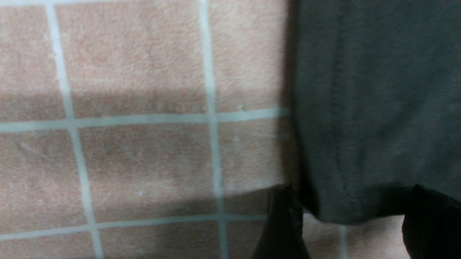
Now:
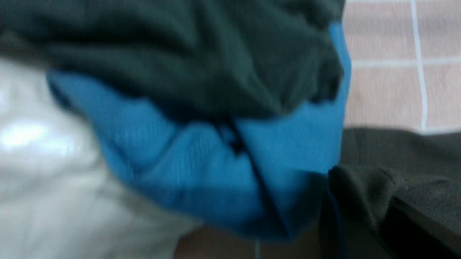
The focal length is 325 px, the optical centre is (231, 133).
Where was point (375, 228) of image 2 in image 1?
on the gripper
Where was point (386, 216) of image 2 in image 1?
on the gripper
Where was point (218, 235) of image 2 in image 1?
out of view
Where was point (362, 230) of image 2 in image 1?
on the gripper
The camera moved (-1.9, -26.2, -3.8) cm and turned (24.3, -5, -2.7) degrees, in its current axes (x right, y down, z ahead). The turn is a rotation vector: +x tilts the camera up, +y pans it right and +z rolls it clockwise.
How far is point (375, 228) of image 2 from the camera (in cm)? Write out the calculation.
Match in image 1: it moves with the camera, so can't triangulate
Estimated depth ≈ 9.2 cm
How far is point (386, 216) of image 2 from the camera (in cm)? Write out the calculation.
Match in image 1: it moves with the camera, so can't triangulate
Estimated depth ≈ 9.7 cm
